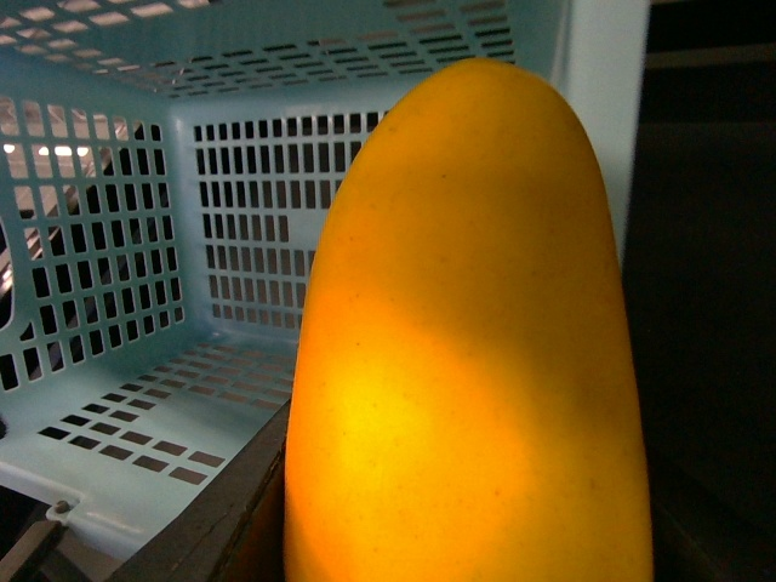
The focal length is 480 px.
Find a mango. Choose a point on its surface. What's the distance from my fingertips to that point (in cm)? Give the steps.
Where the fingertips would meet: pixel (426, 405), depth ≈ 10.0 cm
Mango: pixel (464, 445), depth ≈ 6.0 cm
Ahead = object depth - fingertip depth = 6.0 - 10.0 = -4.0 cm
Right of the fingertips ≈ 0.2 cm
Down from the fingertips ≈ -0.4 cm
Total distance = √(ahead² + right² + down²) = √((-4.0)² + 0.2² + (-0.4)²) = 4.0 cm
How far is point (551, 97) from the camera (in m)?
0.076
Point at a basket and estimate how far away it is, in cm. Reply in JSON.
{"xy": [182, 136], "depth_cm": 39.8}
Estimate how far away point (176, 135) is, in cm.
39.7
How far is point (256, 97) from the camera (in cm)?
35.0
